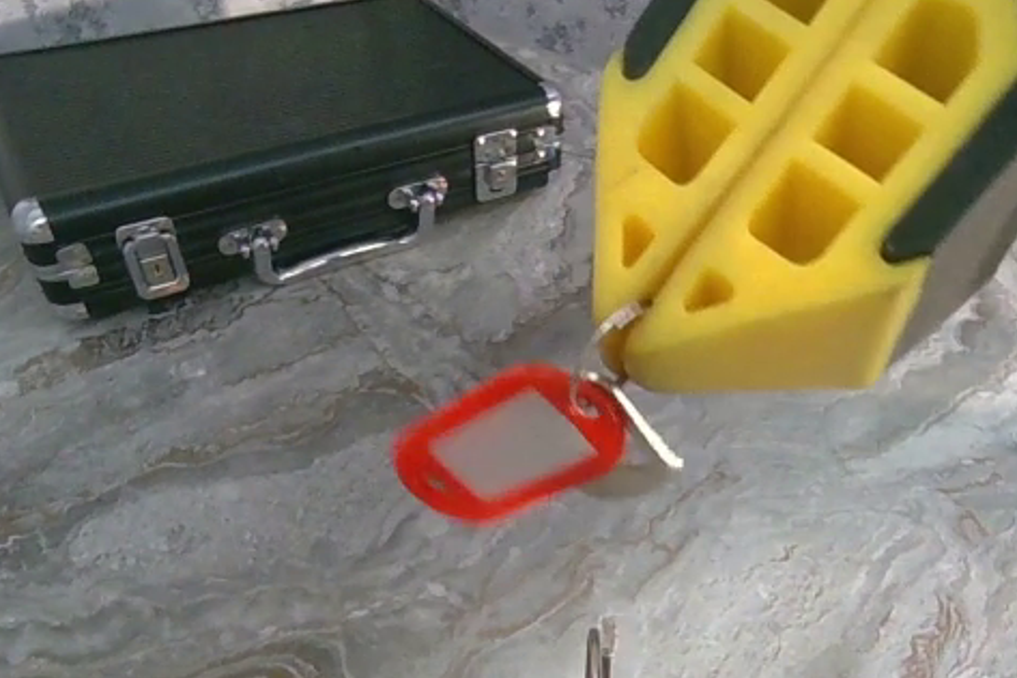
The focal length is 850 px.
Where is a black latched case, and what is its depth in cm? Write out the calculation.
Location: (276, 147)
Endpoints: (2, 191), (561, 105)
Span in pixels = √((561 − 2)² + (191 − 105)²) = 566 px
Real span ≈ 29.3 cm
Distance = focal length × real span ÷ span in pixels = 850 × 29.3 ÷ 566 = 44.0 cm
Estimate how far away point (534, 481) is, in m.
0.133
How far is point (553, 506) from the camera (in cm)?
37.1
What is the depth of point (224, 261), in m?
0.441
